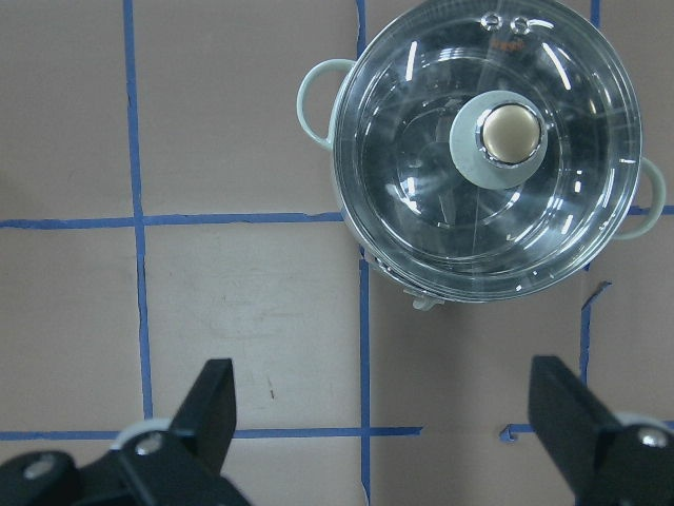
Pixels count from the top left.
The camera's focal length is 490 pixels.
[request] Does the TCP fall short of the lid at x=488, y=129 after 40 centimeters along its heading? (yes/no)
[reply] No.
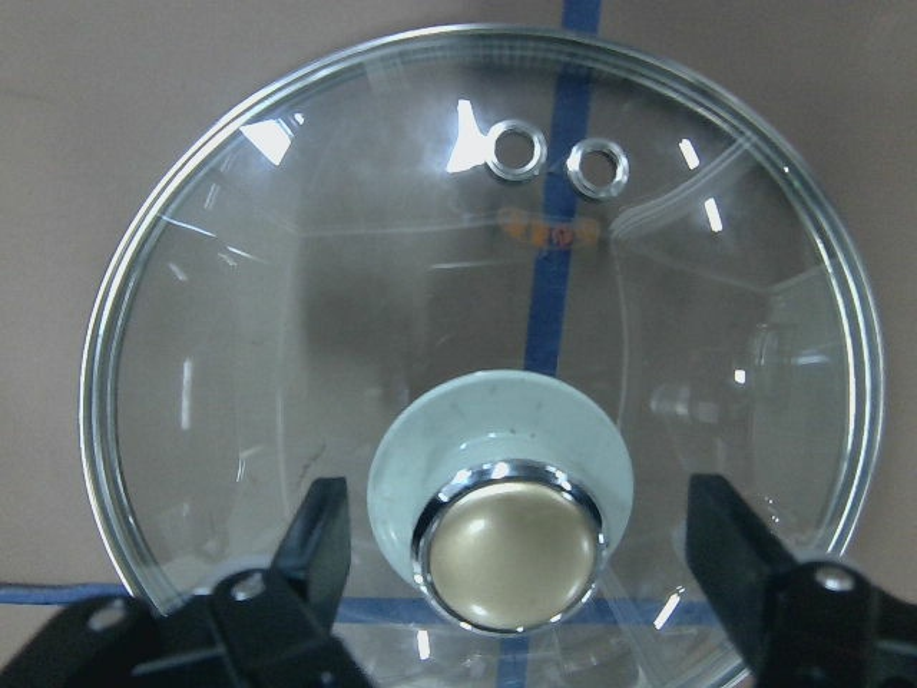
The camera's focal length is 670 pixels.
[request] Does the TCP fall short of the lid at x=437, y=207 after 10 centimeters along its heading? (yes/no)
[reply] No.
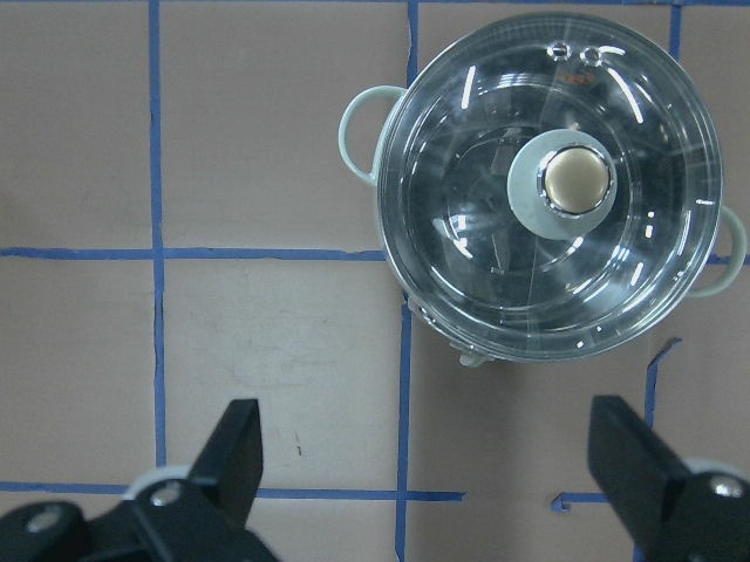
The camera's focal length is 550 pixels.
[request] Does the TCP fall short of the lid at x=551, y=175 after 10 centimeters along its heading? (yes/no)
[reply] Yes.
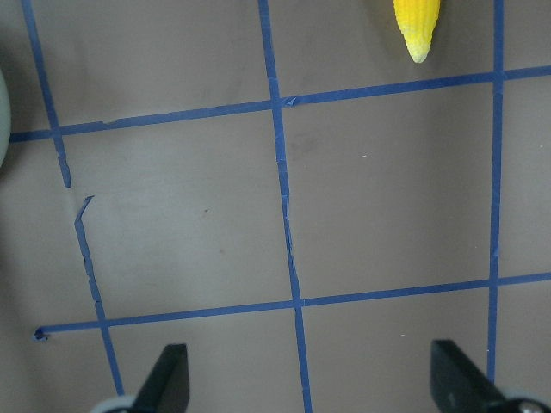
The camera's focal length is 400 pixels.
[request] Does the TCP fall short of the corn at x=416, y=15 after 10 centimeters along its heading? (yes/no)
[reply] Yes.
